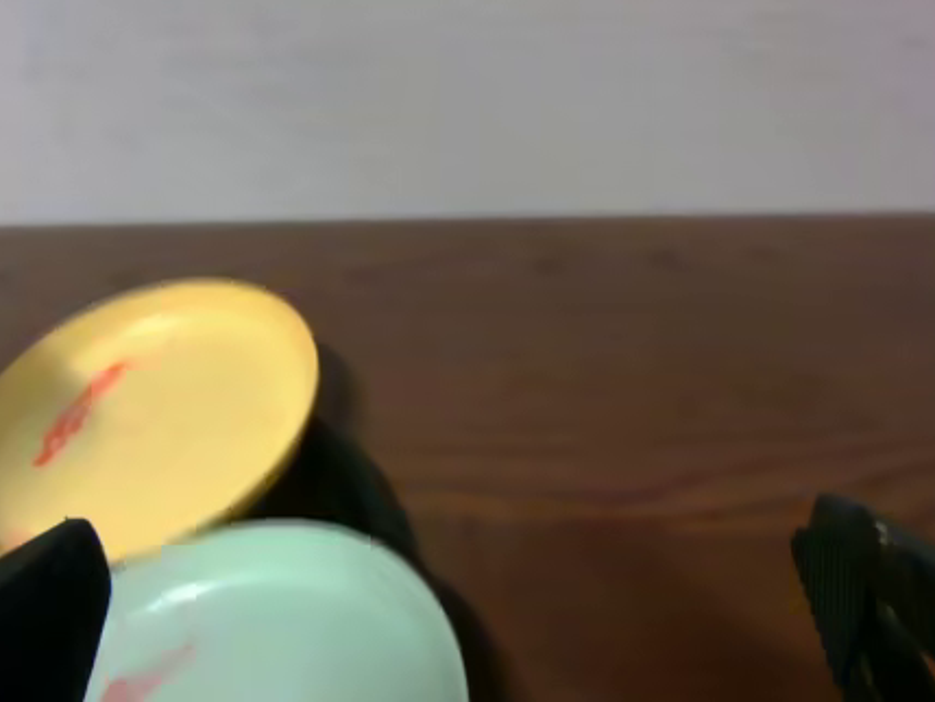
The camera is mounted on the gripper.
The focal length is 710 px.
How far am I from the yellow plate at x=131, y=430, measured at the fingertips? -> 30.1 cm
